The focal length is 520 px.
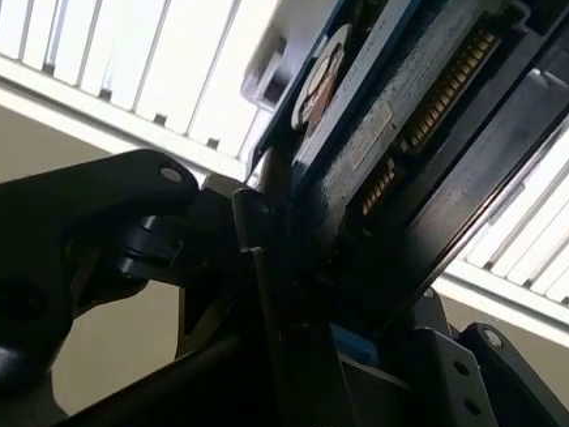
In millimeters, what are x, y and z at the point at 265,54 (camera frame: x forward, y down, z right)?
(336, -103, -12)

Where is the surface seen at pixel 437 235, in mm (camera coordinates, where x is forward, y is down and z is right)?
(103, 4, 31)

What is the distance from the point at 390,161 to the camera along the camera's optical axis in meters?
0.107

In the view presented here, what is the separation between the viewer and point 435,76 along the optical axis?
100 millimetres

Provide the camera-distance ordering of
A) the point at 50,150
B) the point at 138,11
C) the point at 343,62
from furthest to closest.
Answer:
the point at 50,150 → the point at 138,11 → the point at 343,62

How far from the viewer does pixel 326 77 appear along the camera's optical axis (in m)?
0.157

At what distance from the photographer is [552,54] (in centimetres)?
8.8

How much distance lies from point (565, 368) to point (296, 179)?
174.7 centimetres

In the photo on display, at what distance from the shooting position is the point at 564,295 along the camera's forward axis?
41.9 centimetres

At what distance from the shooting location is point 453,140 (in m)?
0.099

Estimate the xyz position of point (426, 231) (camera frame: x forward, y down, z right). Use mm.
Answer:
(105, 4, 29)

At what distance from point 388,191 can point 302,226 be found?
2.7cm

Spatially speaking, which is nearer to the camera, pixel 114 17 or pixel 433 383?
pixel 433 383

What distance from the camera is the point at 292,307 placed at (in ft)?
0.294

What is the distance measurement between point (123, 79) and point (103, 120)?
39 millimetres

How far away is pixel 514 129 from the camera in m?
0.093

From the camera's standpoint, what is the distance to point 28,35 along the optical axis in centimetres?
34.8

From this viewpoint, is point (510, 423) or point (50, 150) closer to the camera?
point (510, 423)

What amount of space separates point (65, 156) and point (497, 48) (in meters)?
1.338

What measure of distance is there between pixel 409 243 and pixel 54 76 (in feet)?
1.083

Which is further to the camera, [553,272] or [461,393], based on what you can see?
[553,272]

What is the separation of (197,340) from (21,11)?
324mm

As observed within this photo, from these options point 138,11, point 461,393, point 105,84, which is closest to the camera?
point 461,393
